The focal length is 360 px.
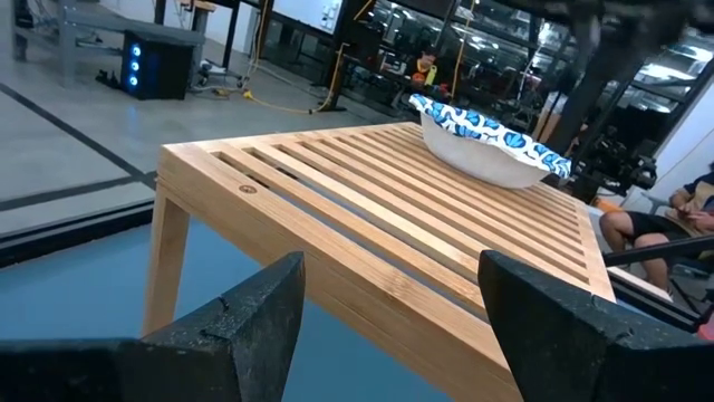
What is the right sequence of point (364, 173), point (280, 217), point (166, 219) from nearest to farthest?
point (280, 217), point (166, 219), point (364, 173)

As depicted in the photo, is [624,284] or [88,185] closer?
[624,284]

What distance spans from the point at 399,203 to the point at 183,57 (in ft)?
11.776

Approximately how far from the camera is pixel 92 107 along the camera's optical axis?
2.611 m

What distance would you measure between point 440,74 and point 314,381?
148.88 inches

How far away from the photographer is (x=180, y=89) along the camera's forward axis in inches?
129.45

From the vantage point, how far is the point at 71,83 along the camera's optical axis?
288.4 cm

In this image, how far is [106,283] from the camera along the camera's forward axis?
0.325 meters

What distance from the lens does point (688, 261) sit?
2267 mm

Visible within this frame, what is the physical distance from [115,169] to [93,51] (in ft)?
5.747

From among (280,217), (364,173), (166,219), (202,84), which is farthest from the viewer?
(202,84)

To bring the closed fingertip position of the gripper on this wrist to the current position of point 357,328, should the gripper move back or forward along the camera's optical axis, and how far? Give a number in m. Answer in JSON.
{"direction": "forward", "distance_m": 0.052}

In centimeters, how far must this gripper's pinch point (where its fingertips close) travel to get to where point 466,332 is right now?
5.6

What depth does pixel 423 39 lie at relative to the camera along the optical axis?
373.0cm

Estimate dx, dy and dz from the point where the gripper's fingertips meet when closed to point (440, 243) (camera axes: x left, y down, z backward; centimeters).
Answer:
(-3.5, 0.3, -9.4)

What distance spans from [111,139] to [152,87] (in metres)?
1.027

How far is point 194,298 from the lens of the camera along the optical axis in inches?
13.37

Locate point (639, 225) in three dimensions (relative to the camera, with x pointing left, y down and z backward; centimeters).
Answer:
(-196.2, 13.9, -251.0)

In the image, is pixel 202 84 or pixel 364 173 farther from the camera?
pixel 202 84

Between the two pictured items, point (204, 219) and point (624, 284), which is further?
point (624, 284)

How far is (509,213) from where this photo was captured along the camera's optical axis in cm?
29.9

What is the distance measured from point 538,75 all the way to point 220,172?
12.854ft

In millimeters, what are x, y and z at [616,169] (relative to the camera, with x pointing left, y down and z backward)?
(-1306, -184, -1825)

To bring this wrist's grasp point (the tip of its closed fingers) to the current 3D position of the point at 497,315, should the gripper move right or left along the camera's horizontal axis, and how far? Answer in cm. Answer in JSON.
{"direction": "right", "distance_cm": 2.6}

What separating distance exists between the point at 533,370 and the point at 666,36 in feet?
1.388

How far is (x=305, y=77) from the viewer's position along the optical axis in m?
4.252

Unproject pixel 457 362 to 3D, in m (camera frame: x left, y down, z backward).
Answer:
(-0.038, 0.061, -0.140)
